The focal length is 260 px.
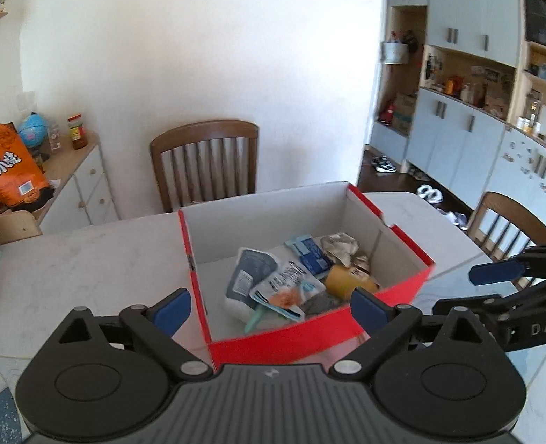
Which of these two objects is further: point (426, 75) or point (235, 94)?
point (426, 75)

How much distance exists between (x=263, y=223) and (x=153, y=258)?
198 millimetres

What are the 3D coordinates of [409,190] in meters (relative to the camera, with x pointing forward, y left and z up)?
(2.300, -1.329, 0.311)

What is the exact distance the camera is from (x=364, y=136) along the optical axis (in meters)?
1.283

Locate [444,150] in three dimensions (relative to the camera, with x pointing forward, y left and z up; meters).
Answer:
(1.938, -1.552, 0.659)

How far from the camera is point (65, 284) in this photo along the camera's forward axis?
0.342 metres

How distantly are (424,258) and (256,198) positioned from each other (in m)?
0.249

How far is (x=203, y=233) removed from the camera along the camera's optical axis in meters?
0.377

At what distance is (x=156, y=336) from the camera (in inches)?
2.79

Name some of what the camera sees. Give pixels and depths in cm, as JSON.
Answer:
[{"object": "red cardboard box", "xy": [309, 333], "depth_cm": 23.7}]

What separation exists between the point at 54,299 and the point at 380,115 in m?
3.164

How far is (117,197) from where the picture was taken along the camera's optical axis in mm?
1064

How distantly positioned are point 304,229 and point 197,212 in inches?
7.43

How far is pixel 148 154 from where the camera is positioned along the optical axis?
3.320 ft

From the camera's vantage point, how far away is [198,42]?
808mm

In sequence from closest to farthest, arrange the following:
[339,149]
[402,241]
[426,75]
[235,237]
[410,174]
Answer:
[402,241]
[235,237]
[339,149]
[426,75]
[410,174]

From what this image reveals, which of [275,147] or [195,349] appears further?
[275,147]

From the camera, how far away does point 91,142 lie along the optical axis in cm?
85.4
